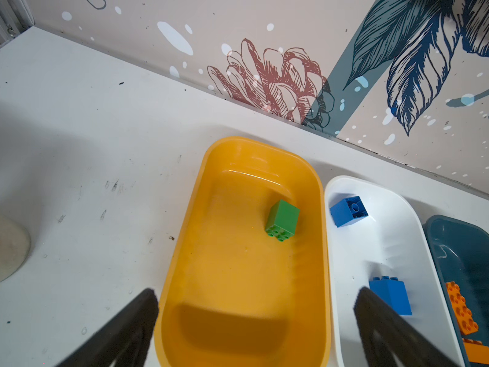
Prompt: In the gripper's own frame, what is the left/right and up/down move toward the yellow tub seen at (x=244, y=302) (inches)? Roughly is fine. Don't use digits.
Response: Left: zero inches; down: six inches

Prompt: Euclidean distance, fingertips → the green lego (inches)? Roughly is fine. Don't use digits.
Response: Seven inches

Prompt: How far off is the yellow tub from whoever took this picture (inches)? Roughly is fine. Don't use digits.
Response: Ten inches

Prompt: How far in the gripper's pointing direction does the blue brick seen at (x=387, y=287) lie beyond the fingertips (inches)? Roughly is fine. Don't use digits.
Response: Five inches

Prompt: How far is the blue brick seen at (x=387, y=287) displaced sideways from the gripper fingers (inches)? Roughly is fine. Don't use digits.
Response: Right: seven inches

